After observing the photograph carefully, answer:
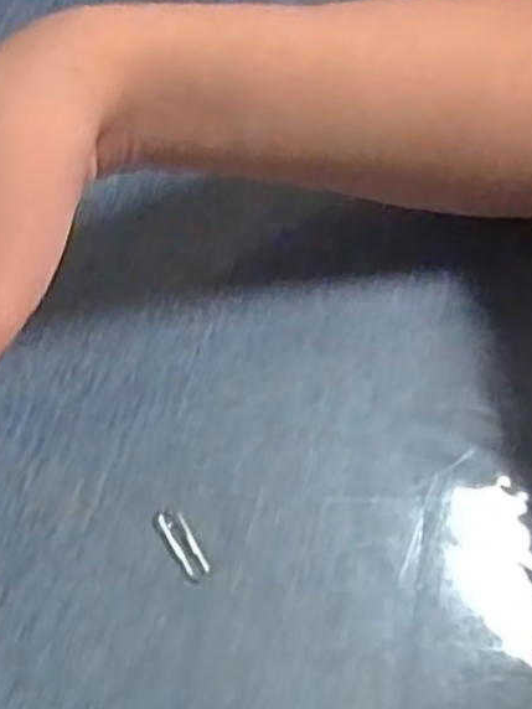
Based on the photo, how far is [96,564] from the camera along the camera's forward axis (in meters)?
0.328

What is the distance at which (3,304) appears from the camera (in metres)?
0.223

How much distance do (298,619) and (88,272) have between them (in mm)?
155

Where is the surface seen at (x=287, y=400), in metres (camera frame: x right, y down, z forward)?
(0.008, 0.017, 0.368)

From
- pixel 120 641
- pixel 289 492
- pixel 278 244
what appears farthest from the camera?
pixel 278 244

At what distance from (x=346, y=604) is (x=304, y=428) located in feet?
0.215

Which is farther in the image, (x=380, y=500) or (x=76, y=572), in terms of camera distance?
(x=380, y=500)

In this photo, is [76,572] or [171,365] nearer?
[76,572]

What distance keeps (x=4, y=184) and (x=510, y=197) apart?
0.224 m

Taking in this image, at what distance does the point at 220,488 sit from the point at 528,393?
134 millimetres

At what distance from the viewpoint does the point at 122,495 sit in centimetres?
34.0

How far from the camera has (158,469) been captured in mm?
347

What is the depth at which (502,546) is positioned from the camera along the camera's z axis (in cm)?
35.9

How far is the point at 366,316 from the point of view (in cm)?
39.1

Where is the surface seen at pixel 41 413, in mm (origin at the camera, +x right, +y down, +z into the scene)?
(-86, 22, 346)

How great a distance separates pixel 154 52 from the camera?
245mm

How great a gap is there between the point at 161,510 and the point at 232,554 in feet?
0.097

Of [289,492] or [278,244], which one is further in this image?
[278,244]

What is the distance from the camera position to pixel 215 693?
0.318m

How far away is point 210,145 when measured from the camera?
0.279m

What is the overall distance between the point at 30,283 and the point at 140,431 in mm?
134

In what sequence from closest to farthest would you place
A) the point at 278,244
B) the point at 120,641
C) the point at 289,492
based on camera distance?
the point at 120,641 < the point at 289,492 < the point at 278,244

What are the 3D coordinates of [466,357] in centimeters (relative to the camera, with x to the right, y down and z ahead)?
(8.1, 0.0, 39.1)
